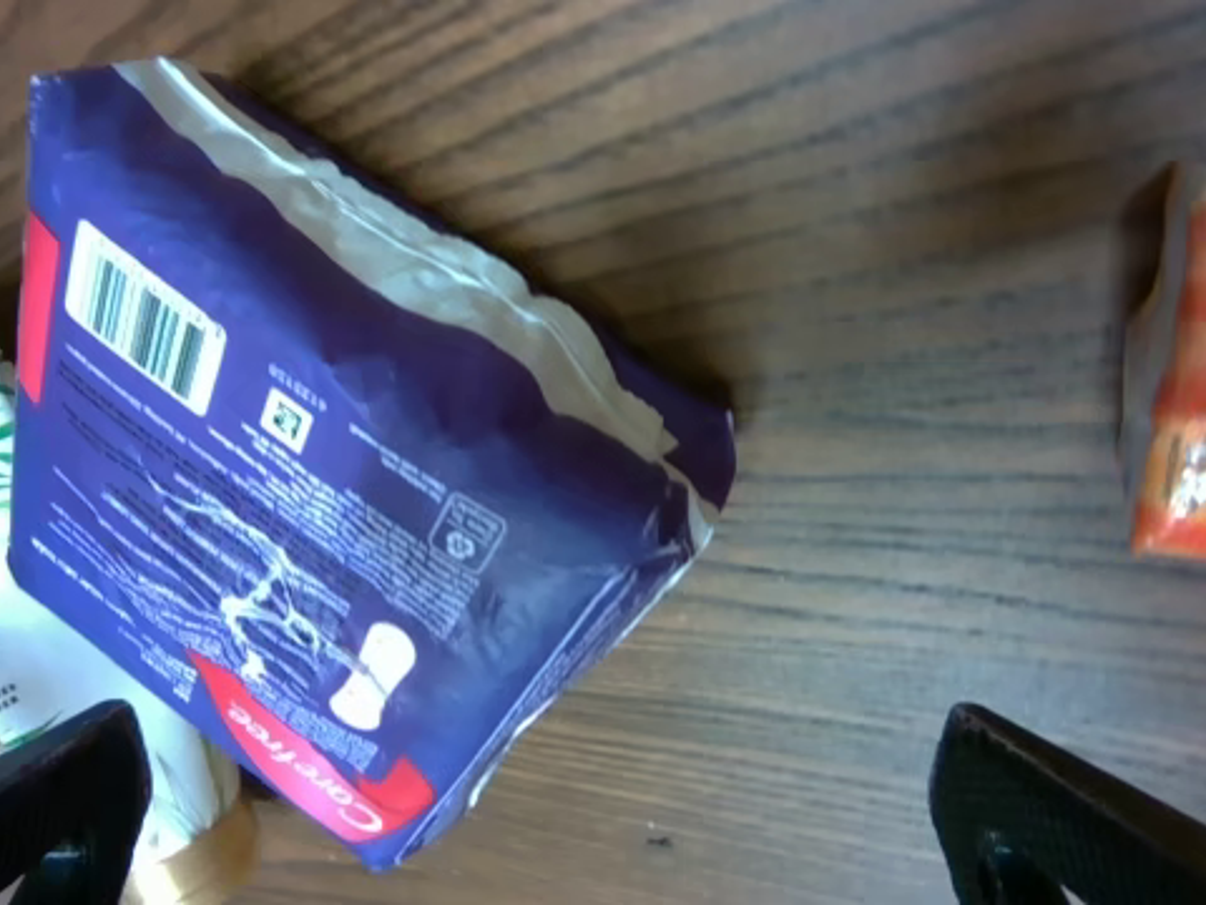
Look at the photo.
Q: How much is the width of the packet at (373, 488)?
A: Roughly 0.120 m.
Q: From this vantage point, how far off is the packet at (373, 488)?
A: Roughly 0.127 m.
